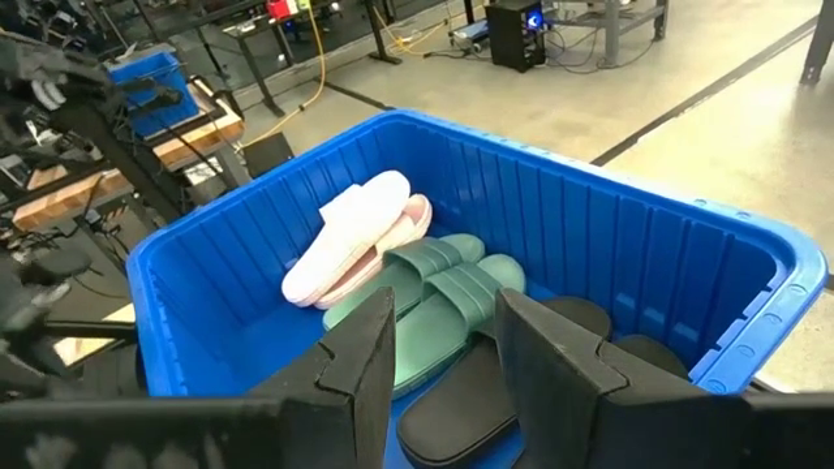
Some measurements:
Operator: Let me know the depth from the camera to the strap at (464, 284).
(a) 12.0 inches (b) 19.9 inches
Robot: b
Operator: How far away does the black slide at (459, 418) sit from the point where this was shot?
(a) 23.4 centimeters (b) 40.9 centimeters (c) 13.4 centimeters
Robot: b
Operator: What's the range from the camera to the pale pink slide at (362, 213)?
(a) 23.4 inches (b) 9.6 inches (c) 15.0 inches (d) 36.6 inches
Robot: a
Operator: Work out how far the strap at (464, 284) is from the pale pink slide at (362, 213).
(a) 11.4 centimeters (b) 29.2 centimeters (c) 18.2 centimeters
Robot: c
